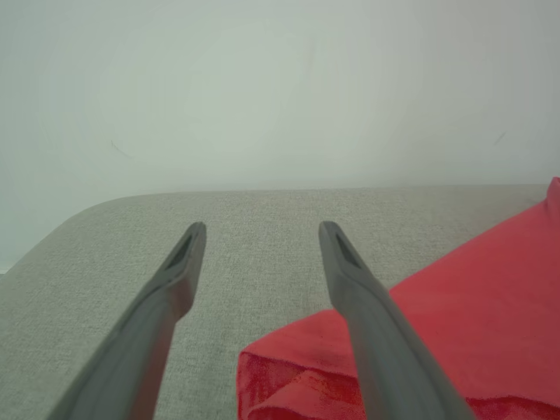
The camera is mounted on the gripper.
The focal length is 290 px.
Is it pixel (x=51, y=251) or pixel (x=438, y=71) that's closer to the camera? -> Pixel (x=51, y=251) is closest.
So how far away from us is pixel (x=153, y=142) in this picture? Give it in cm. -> Depth: 44.7 centimeters.
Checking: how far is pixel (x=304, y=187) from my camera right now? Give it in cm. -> About 48.3 centimeters from the camera.
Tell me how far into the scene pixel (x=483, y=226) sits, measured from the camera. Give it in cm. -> Somewhere near 25.7 centimeters.
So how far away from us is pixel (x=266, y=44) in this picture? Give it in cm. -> It's about 37.9 centimeters away.
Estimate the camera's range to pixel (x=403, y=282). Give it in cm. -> It's about 20.3 centimeters away.
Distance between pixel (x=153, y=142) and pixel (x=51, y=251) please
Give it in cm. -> About 23.5 centimeters.
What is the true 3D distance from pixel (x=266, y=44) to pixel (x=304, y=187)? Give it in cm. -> Just about 21.7 centimeters.
